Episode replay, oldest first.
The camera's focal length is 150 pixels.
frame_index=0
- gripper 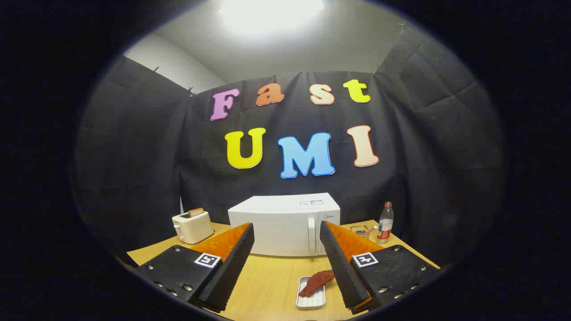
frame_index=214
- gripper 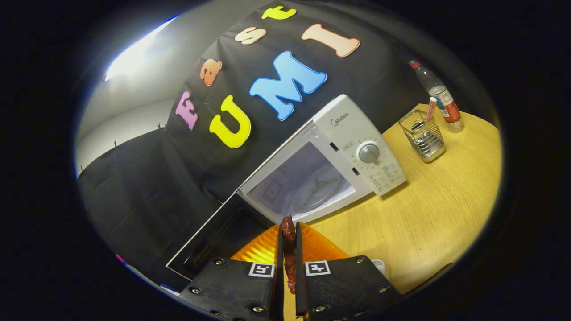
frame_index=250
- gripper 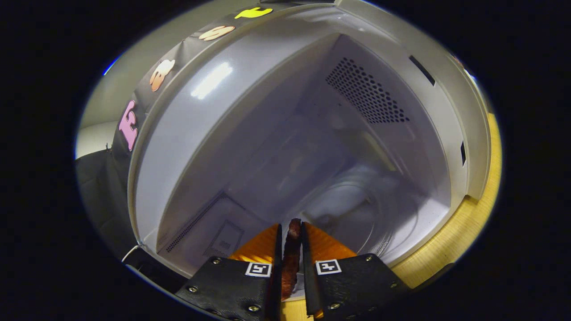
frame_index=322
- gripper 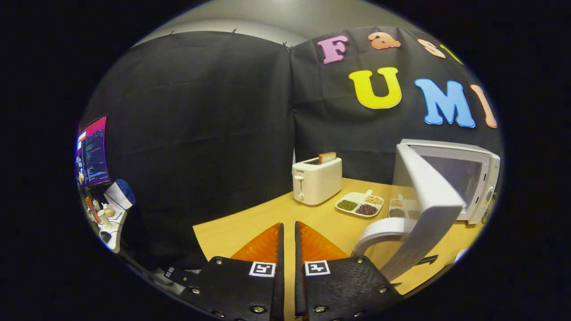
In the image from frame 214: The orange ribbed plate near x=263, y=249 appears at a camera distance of 9 centimeters.
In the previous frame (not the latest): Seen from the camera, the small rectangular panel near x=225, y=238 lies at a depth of 20 centimeters.
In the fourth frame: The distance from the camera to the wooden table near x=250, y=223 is 38 centimeters.
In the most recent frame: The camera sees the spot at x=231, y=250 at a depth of 26 centimeters.
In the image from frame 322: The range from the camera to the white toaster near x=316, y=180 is 45 centimeters.
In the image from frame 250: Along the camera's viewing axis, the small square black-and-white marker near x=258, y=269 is 6 centimeters out.
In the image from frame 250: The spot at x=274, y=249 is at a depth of 9 centimeters.
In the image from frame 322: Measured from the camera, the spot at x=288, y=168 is 101 centimeters away.
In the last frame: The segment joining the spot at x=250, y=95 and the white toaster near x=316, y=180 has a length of 71 centimeters.
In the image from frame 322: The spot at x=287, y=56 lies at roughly 89 centimeters from the camera.
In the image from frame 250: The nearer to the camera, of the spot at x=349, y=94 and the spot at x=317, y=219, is the spot at x=349, y=94.
